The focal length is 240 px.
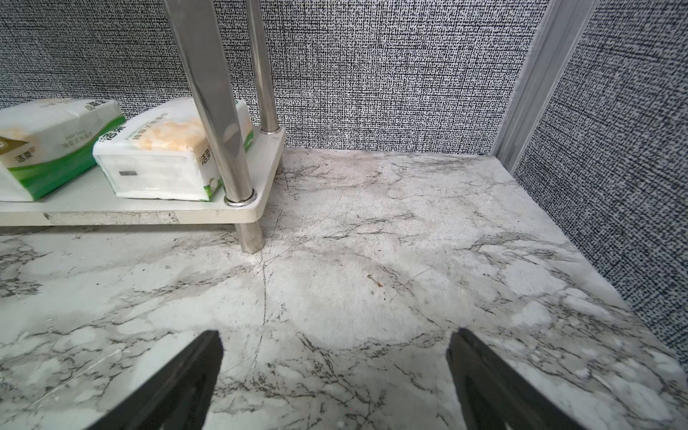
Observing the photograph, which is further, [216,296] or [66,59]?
[66,59]

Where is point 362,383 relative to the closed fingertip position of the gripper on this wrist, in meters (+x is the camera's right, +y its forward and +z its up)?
(0.020, 0.081, -0.068)

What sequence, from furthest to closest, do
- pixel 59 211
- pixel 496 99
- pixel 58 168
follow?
1. pixel 496 99
2. pixel 58 168
3. pixel 59 211

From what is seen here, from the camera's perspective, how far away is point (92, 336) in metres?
0.201

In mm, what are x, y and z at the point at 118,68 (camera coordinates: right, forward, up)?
(-407, 452, 246)

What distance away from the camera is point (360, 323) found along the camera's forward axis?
20.9 centimetres

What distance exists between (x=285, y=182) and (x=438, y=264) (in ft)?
0.795

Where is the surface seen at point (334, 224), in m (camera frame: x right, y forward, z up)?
(-0.001, 0.304, -0.019)

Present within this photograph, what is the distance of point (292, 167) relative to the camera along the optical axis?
414 millimetres

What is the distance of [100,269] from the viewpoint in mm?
253

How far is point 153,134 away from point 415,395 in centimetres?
28.2

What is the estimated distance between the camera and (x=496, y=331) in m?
0.203

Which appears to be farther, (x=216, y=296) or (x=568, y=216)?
(x=568, y=216)

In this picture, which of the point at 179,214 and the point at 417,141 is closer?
the point at 179,214

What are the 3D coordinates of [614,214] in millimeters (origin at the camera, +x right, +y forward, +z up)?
(334, 287, -7)

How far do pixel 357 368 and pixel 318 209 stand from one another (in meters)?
0.188

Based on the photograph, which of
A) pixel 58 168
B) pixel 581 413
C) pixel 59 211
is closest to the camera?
pixel 581 413

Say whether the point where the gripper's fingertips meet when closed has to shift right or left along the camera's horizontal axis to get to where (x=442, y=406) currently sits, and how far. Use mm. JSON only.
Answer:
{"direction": "right", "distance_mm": 73}

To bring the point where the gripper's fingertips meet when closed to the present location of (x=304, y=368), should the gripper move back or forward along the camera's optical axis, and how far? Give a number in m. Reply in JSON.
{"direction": "forward", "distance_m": 0.088}

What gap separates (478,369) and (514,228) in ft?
0.918

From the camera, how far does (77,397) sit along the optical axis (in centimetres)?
16.9

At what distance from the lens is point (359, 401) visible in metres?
0.167

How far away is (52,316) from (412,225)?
367 millimetres

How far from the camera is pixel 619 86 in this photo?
11.36 inches

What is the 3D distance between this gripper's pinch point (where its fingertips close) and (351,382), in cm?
10.6

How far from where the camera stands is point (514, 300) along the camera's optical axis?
8.87 inches

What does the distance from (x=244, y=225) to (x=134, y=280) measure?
123mm
